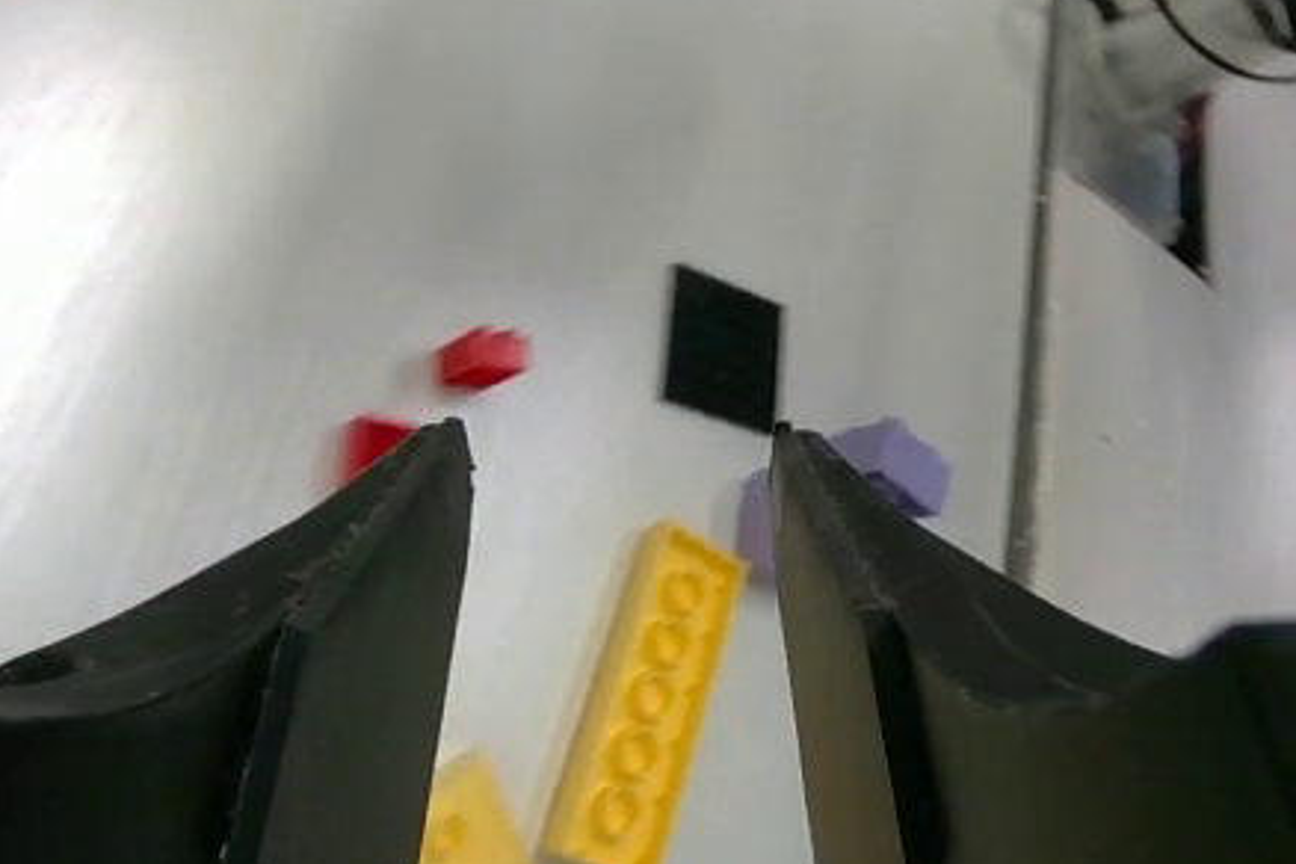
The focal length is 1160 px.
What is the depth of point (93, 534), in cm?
25.7
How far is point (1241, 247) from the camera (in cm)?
62.9
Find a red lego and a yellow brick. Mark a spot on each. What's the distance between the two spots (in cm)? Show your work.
Red lego: pixel (489, 356), depth: about 30.7 cm
Yellow brick: pixel (619, 788), depth: about 30.5 cm
Gap in the image plane: about 11.9 cm
Depth gap = 30.7 - 30.5 = 0.2 cm
Distance = sqrt(gap in the image plane^2 + depth gap^2) = sqrt(11.9^2 + 0.2^2) = 11.9 cm
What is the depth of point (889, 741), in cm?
7.5
